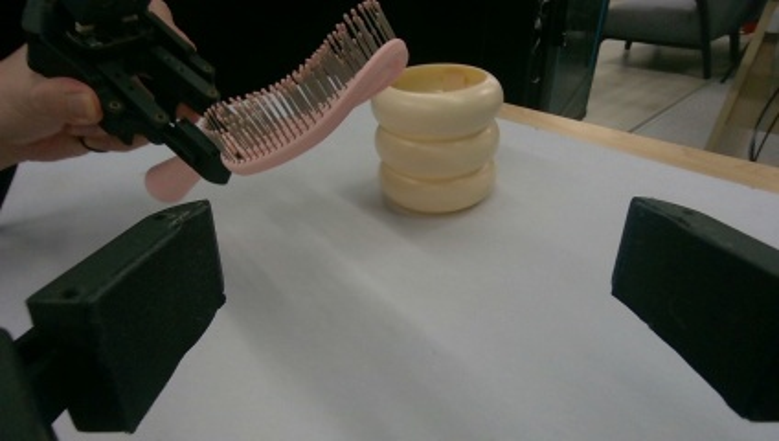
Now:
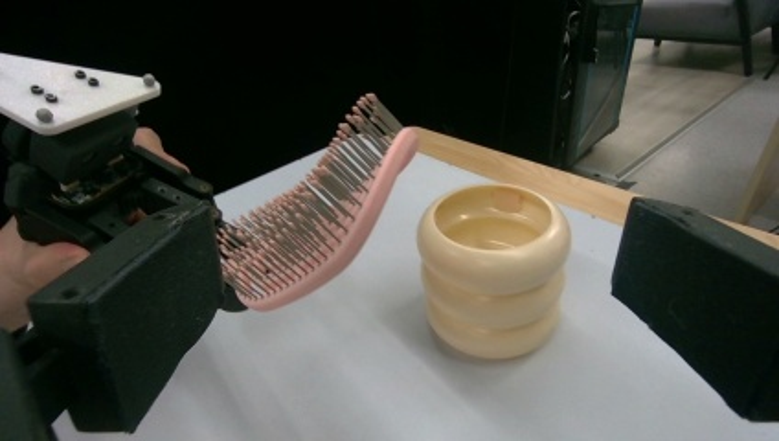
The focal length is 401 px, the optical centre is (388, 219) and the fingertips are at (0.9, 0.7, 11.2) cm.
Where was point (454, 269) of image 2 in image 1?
[404, 115]
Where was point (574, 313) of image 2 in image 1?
[508, 186]
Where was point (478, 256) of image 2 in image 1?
[424, 101]
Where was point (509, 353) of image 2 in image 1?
[450, 207]
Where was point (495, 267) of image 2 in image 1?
[437, 110]
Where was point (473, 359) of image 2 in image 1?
[418, 214]
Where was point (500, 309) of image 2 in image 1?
[442, 155]
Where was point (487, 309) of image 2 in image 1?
[431, 156]
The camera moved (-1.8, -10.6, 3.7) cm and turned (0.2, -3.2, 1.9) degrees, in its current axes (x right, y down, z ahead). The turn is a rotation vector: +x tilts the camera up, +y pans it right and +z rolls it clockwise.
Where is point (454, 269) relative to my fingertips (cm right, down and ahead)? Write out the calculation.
In image 1: (404, 115)
Lens distortion: small
With the camera's turn undone = (404, 115) rotated by (-0.2, 3.2, -1.9) degrees = (423, 115)
Parallax in y = 115 - 269 = -154 px
Pixels from centre = 115 - 219 = -104 px
Depth = (focal length · move down - pixels from centre · move ahead) / parallax = (401 · (-10.6) - (-104) · 3.7) / (-154) = (-4250.6 - (-384.8)) / (-154) = -3865.8 / (-154) = 25.1 cm
Right of the camera = (x - centre x) · depth / focal length = (454 - 388) · 25.1 / 401 = 4.1 cm
Down from the camera = (y - centre y) · depth / focal length = (269 - 219) · 25.1 / 401 = 3.1 cm
Offset = (right, down, depth) - fingertips = (4.1, 3.1, 25.1) - (0.9, 0.7, 11.2) = (3.2, 2.4, 13.9) cm
Is that point where the fingertips would close? no
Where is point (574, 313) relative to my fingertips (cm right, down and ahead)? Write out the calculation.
In image 1: (508, 186)
Lens distortion: small
With the camera's turn undone = (508, 186) rotated by (-0.2, 3.2, -1.9) degrees = (532, 182)
Parallax in y = 182 - 313 = -131 px
Pixels from centre = 182 - 219 = -37 px
Depth = (focal length · move down - pixels from centre · move ahead) / parallax = (401 · (-10.6) - (-37) · 3.7) / (-131) = (-4250.6 - (-136.9)) / (-131) = -4113.7 / (-131) = 31.4 cm
Right of the camera = (x - centre x) · depth / focal length = (574 - 388) · 31.4 / 401 = 14.6 cm
Down from the camera = (y - centre y) · depth / focal length = (313 - 219) · 31.4 / 401 = 7.4 cm
Offset = (right, down, depth) - fingertips = (14.6, 7.4, 31.4) - (0.9, 0.7, 11.2) = (13.7, 6.7, 20.2) cm
Is that point where the fingertips would close? no
